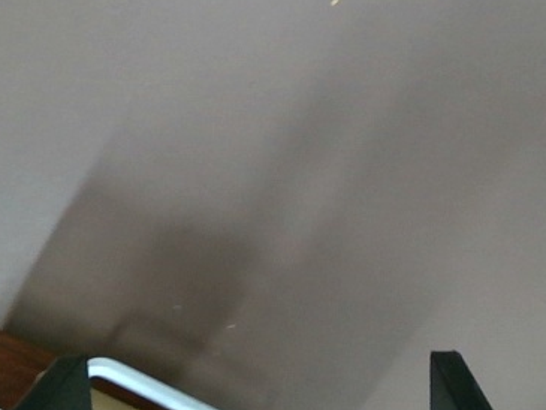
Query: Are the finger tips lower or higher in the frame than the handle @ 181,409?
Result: higher
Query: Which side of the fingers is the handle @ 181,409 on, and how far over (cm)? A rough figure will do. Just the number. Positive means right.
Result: -7
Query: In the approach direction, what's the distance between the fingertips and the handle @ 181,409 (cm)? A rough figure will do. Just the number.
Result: 23
